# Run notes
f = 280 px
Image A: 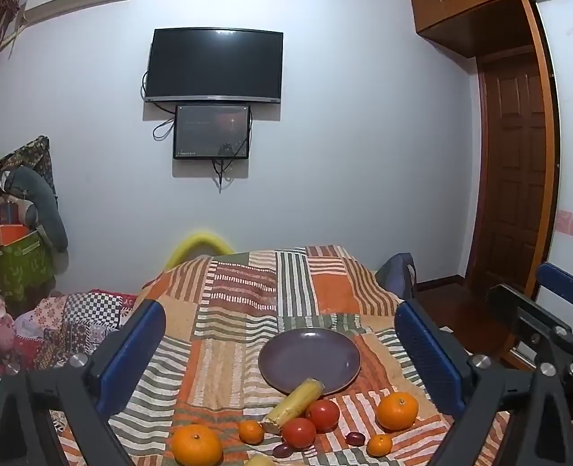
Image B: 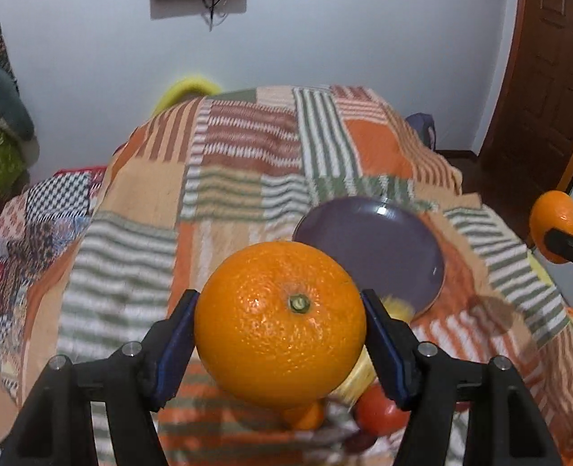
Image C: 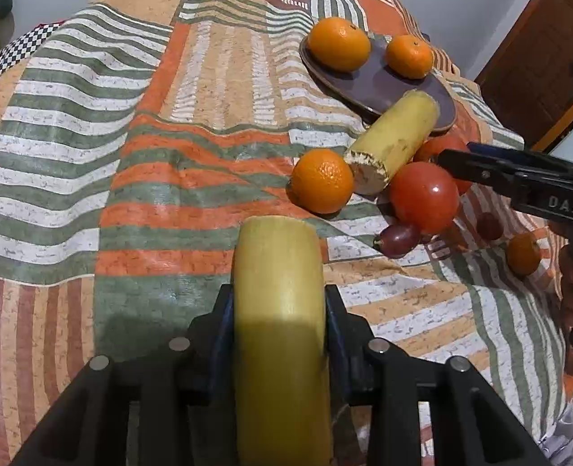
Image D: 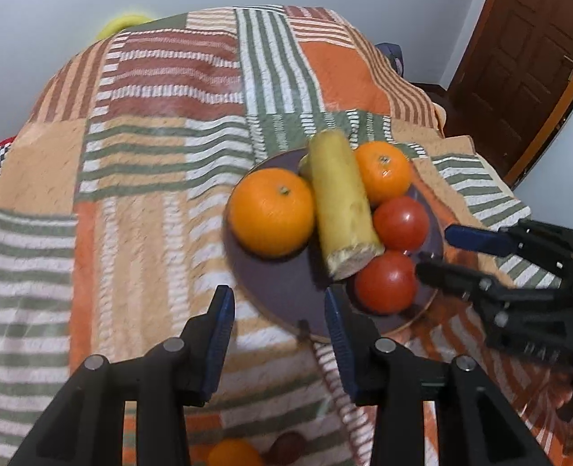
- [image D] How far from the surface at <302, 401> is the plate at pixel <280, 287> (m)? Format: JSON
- {"answer_m": 0.08}
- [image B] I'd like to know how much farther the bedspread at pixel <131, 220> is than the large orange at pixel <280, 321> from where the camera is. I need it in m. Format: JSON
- {"answer_m": 0.24}
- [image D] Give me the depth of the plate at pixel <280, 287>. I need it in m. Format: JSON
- {"answer_m": 0.20}
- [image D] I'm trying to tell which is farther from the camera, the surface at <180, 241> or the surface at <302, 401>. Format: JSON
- {"answer": "surface at <180, 241>"}
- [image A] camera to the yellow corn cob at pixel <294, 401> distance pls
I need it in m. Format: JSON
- {"answer_m": 0.36}
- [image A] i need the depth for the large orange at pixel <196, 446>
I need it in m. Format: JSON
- {"answer_m": 0.25}
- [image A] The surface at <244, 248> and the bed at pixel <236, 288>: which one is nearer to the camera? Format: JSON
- {"answer": "bed at pixel <236, 288>"}
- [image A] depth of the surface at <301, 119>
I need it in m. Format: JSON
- {"answer_m": 1.48}
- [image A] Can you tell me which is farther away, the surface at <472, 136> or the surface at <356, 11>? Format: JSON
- {"answer": "surface at <472, 136>"}
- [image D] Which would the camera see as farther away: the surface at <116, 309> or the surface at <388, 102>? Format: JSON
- {"answer": "surface at <388, 102>"}
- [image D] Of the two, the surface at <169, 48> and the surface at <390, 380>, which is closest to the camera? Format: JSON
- {"answer": "surface at <390, 380>"}
